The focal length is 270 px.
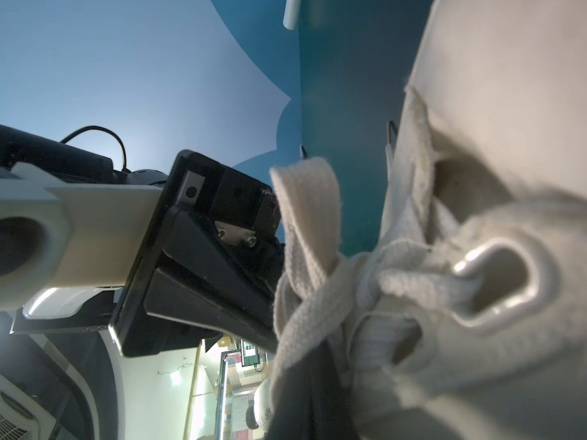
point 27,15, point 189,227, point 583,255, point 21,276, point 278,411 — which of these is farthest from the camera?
point 27,15

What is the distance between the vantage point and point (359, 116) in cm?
23.4

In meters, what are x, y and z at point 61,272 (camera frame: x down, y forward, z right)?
(0.019, 0.117, -0.094)

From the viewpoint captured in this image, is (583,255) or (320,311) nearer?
(583,255)

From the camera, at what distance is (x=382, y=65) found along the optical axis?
17.7cm

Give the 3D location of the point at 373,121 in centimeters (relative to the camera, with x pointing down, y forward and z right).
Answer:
(-7.3, 20.6, 6.3)

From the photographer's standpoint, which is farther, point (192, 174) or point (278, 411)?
point (192, 174)

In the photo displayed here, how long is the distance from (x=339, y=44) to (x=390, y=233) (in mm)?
259

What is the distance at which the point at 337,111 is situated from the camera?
0.309 metres

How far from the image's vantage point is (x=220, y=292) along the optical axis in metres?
0.110

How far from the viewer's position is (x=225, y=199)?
154 millimetres

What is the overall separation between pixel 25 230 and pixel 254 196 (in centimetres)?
9.6

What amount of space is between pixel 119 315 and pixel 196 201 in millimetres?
61

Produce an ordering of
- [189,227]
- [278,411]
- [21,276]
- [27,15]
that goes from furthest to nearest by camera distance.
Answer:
[27,15], [189,227], [21,276], [278,411]

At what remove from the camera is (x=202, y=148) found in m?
0.690

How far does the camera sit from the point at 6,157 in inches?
5.76

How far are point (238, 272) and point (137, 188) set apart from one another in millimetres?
66

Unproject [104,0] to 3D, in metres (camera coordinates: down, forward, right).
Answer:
(-0.386, 0.492, -0.356)

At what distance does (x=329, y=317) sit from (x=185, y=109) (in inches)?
26.21

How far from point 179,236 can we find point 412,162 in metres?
0.100

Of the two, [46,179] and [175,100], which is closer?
[46,179]

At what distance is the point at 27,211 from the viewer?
0.084 metres

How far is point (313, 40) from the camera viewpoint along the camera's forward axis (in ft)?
1.254
